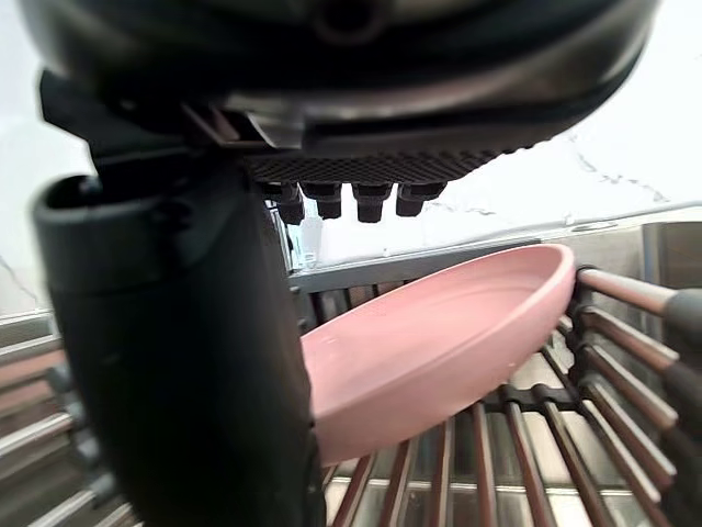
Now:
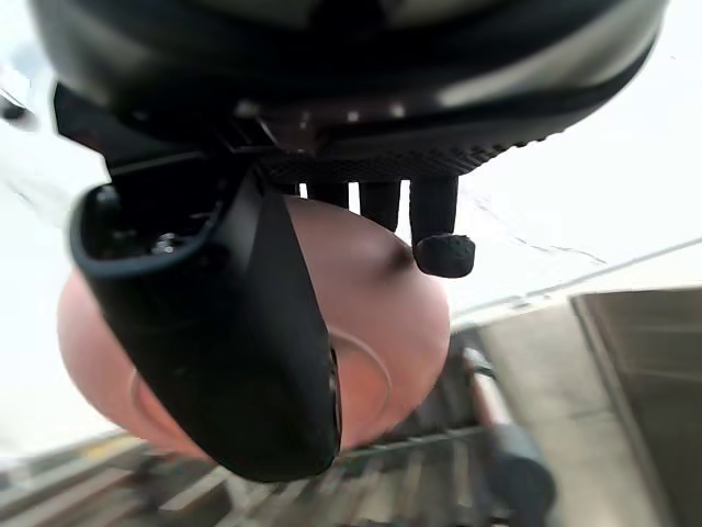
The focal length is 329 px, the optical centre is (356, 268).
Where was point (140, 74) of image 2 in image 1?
on the gripper
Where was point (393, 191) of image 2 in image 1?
on the gripper
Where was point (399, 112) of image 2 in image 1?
on the gripper
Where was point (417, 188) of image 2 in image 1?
on the gripper
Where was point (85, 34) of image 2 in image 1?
on the gripper
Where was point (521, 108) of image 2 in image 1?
on the gripper
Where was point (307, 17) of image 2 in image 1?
on the gripper
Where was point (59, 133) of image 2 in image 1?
on the gripper
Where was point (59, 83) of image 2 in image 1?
on the gripper
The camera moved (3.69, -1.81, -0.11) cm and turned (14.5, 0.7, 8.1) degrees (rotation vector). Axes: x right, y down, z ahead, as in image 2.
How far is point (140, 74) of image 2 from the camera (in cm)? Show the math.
In image 1: it moves with the camera, so can't triangulate
Depth ≈ 4.8 cm
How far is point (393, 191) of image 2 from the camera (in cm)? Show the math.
In image 1: it moves with the camera, so can't triangulate
Depth ≈ 11.7 cm
